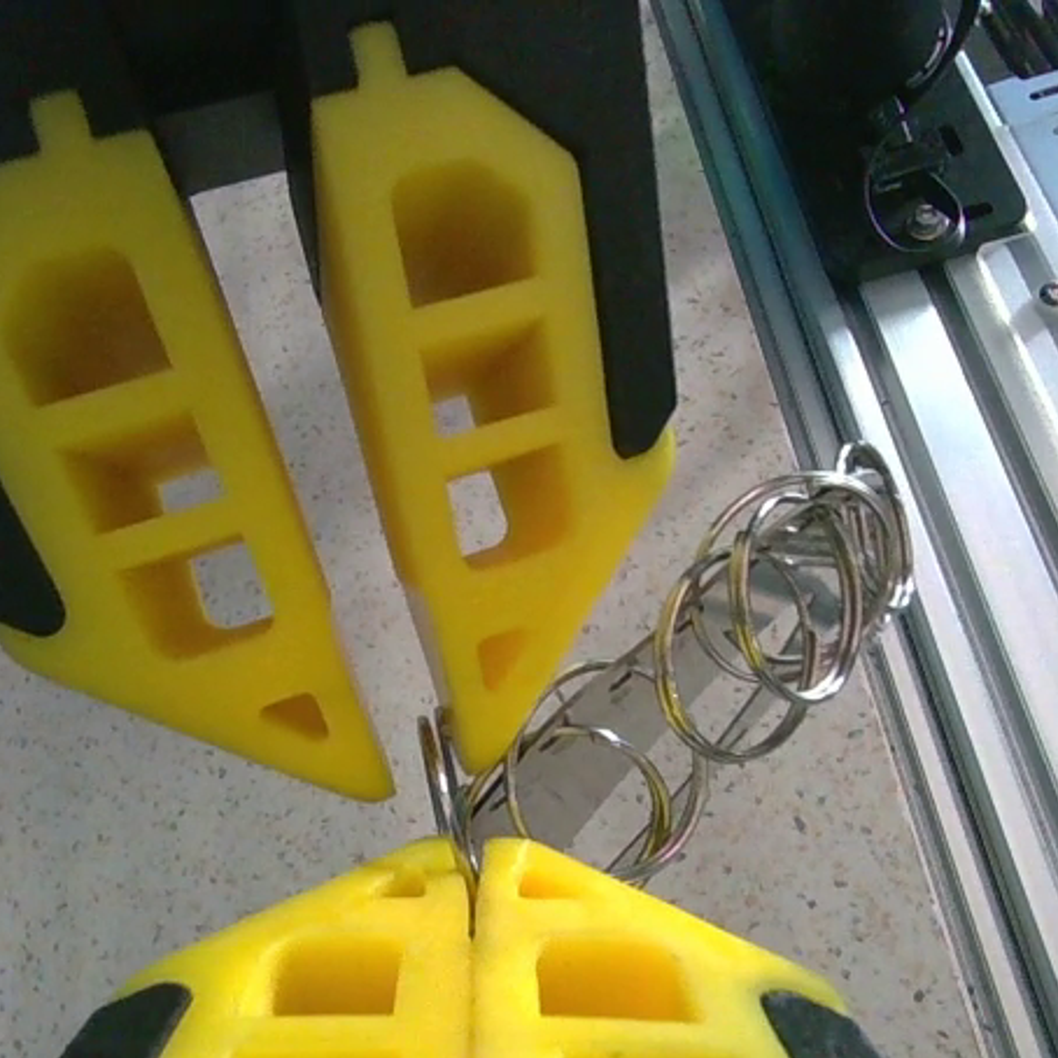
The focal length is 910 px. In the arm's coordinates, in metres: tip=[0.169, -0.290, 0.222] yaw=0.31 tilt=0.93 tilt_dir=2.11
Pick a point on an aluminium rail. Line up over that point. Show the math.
Aluminium rail: at (1019, 583)
Where the gripper would land: (671, 942)
Error right in the picture ≈ 0.117 m
Error up in the picture ≈ 0.105 m
Picture right, in the arm's axes = (cos(yaw), sin(yaw)) = (cos(0.31), sin(0.31)) = (0.952, 0.305)
Picture up, in the arm's axes = (-sin(yaw), cos(yaw)) = (-0.305, 0.952)
Move = error right × picture right + error up × picture up = 0.117 × (0.952, 0.305) + 0.105 × (-0.305, 0.952) = (0.079, 0.136) m
New position = tip + move = (0.169, -0.290) + (0.079, 0.136) = (0.248, -0.154) m
Length of the move = √(0.079² + 0.136²) = 0.157 m
Lined up before the move (within 0.02 m)? 0.157 ≥ 0.02, so no
